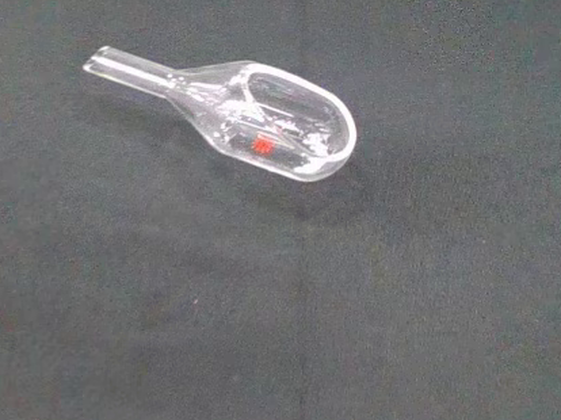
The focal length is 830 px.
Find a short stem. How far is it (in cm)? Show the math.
Position in the image: (132, 71)
Edges: (91, 57), (171, 83)
Size in pixels = √((171 − 91)² + (83 − 57)²) = 84 px
Actual size ≈ 3.4 cm
Distance = focal length × actual size ÷ size in pixels = 830 × 3.4 ÷ 84 = 33.6 cm
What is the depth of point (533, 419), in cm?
26.9
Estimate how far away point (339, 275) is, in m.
0.291
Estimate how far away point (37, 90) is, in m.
0.324
